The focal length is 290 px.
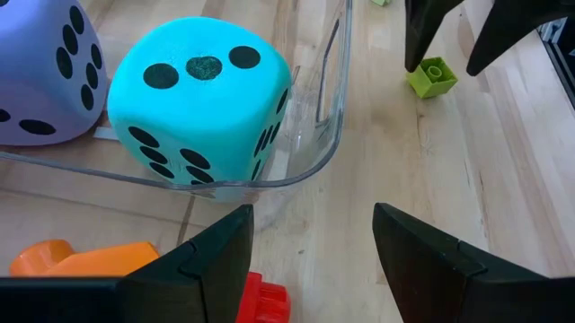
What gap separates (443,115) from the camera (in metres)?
0.274

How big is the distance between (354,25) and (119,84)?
26.1cm

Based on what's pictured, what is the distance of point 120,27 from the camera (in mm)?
261

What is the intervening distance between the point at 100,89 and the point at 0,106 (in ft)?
0.218

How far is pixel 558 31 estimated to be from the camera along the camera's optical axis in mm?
361

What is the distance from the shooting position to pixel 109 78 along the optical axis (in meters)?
0.236

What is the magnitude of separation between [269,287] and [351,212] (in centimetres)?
8.5

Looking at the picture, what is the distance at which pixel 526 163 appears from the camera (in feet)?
0.863

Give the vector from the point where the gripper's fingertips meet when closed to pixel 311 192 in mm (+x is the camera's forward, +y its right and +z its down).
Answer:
(107, 6, 2)

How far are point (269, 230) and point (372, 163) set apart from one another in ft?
0.329

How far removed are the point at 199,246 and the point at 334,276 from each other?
141 mm

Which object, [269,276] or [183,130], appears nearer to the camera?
[183,130]

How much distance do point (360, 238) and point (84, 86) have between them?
0.723 feet

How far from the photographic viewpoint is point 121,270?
0.146 meters

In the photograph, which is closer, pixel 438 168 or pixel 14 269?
pixel 14 269

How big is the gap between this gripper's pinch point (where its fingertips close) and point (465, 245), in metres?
0.051

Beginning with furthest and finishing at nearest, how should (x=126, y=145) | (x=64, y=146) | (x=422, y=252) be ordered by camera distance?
(x=64, y=146) > (x=126, y=145) > (x=422, y=252)

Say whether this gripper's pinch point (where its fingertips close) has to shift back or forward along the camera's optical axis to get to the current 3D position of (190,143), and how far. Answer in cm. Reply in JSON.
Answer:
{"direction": "forward", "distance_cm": 2.6}

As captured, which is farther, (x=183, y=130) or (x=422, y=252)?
(x=183, y=130)

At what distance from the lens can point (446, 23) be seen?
345mm

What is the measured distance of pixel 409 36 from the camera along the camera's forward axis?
23.8 centimetres

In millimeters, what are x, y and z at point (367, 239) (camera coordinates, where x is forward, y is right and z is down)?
(206, 55, 53)

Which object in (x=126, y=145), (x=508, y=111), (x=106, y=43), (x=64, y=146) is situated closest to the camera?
(x=126, y=145)

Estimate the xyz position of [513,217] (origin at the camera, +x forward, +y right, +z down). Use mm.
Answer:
(234, 182, 43)

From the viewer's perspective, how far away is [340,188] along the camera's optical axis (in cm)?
22.1

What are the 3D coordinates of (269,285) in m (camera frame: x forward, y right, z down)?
(0.163, -0.011, 0.068)

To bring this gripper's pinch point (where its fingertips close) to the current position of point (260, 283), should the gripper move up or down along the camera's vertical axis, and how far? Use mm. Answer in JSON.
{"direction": "down", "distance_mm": 45}
